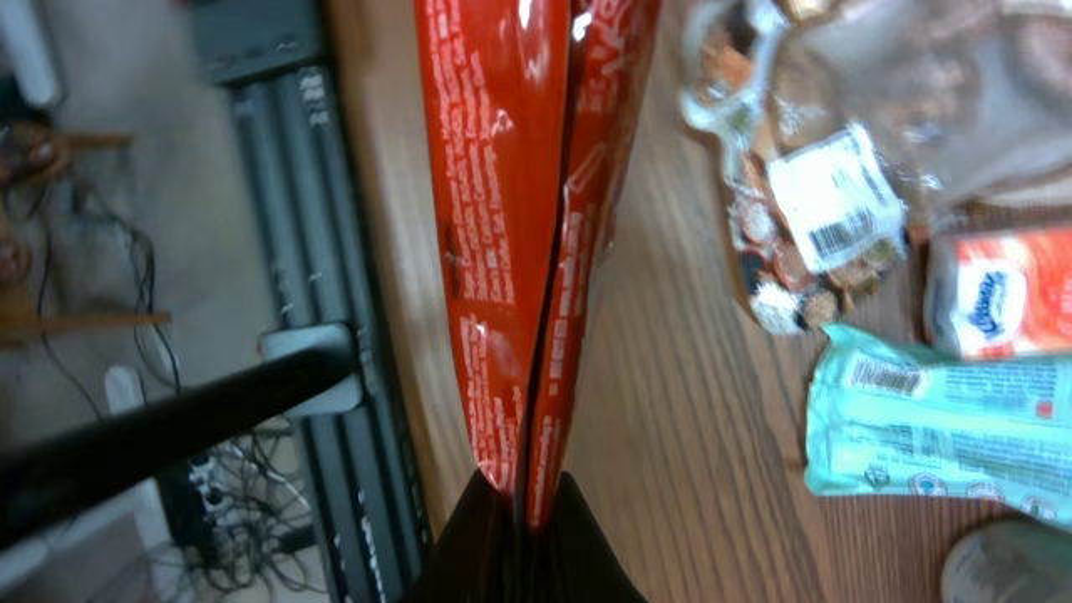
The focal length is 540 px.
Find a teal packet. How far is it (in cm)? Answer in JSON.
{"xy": [932, 426], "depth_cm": 22.6}
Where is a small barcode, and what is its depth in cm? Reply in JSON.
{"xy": [840, 235], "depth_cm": 21.8}
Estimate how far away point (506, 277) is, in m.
0.075
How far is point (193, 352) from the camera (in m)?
1.078
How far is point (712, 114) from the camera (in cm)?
22.8
